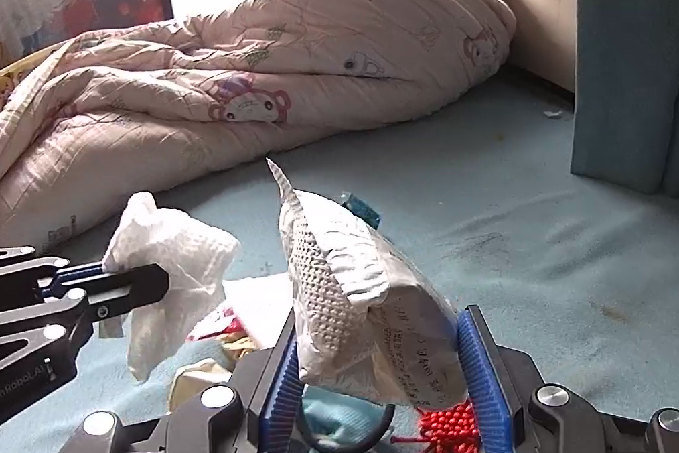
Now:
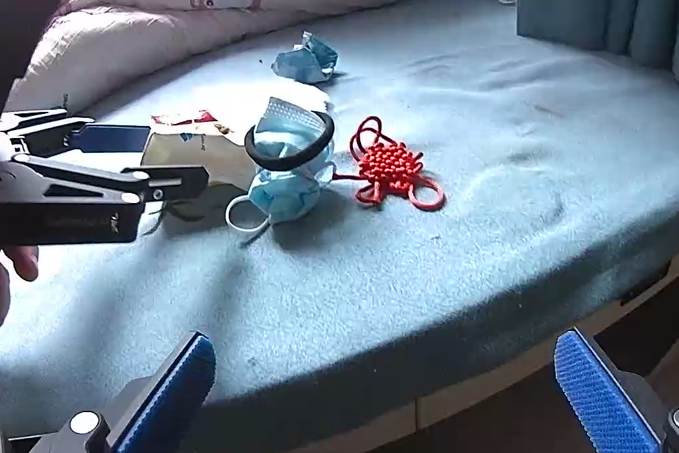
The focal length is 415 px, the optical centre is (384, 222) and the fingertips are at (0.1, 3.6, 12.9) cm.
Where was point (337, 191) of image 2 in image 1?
[397, 451]
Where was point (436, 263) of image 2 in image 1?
out of view
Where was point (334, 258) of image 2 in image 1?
out of view
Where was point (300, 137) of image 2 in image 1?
[355, 412]
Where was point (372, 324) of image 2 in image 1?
out of view
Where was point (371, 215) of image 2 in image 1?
out of view
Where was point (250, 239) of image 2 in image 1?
out of view
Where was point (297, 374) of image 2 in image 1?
out of view
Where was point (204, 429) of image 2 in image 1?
out of view
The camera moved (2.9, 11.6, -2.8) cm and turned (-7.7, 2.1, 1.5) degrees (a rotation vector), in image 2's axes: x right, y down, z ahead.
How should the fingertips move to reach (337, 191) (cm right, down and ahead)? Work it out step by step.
Same point in image 1: (397, 451)
Lens distortion: too large to triangulate
Depth by eye ≈ 25.1 cm
Right of the camera = (x − centre x) × depth / focal length = (337 − 384) × 25.1 / 415 = -2.8 cm
Down from the camera = (y − centre y) × depth / focal length = (191 − 222) × 25.1 / 415 = -1.9 cm
From the fingertips = (right, down, depth) − fingertips = (-2.8, -1.9, 25.1) − (0.1, 3.6, 12.9) = (-2.9, -5.5, 12.2) cm
Is that point where the fingertips would close? no
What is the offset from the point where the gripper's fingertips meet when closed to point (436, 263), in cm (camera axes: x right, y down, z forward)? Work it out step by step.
Same point in image 1: out of view, so can't triangulate
Depth by eye ≈ 20.1 cm
Right of the camera = (x − centre x) × depth / focal length = (436 − 384) × 20.1 / 415 = 2.5 cm
Down from the camera = (y − centre y) × depth / focal length = (263 − 222) × 20.1 / 415 = 2.0 cm
From the fingertips = (right, down, depth) − fingertips = (2.5, 2.0, 20.1) − (0.1, 3.6, 12.9) = (2.4, -1.6, 7.2) cm
Is that point where the fingertips would close? no
